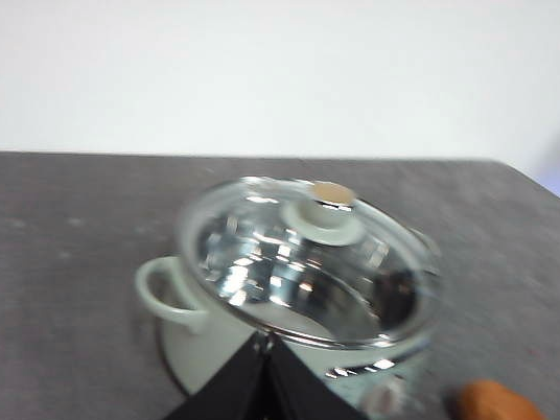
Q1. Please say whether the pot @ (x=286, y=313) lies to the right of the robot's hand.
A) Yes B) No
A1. A) Yes

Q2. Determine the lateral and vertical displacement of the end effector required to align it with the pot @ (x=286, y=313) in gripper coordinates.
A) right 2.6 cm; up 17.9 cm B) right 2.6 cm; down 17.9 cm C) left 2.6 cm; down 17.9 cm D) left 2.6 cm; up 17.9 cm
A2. B) right 2.6 cm; down 17.9 cm

